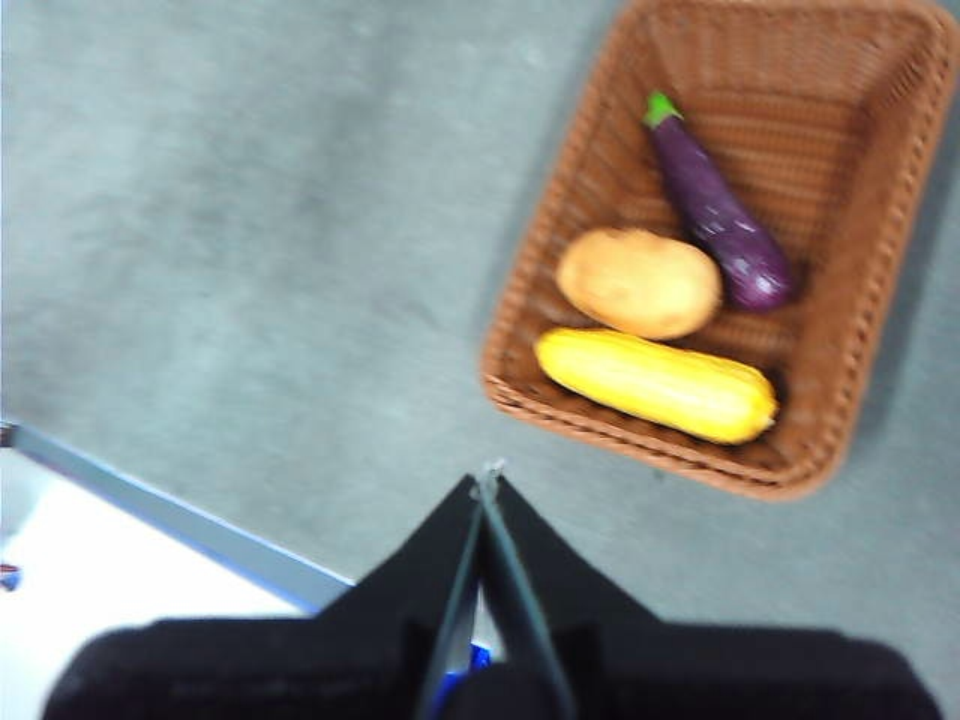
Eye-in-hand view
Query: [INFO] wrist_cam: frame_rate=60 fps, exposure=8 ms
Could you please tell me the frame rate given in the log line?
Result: 60 fps
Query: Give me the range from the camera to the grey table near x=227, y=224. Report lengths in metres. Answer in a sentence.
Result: From the viewpoint of this photo, the grey table near x=227, y=224 is 0.566 m away.
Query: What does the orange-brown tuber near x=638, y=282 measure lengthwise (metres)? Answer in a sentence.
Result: In the real world, the longest dimension of the orange-brown tuber near x=638, y=282 is about 0.093 m.
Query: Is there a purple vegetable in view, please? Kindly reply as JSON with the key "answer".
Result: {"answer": "yes"}
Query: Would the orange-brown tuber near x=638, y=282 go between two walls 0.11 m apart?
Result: Yes
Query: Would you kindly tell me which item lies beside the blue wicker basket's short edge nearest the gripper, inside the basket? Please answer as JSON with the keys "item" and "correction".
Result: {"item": "yellow corn cob", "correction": "The wicker basket is brown, not blue."}
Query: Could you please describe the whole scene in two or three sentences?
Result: A brown wicker basket sits on a grey surface, holding a purple eggplant with a green tip, a tan potato-like item and a yellow corn cob. The dark jaws of a gripper reach in from the bottom edge of the view. A bright white area is visible beyond the edge of the surface at the lower left.
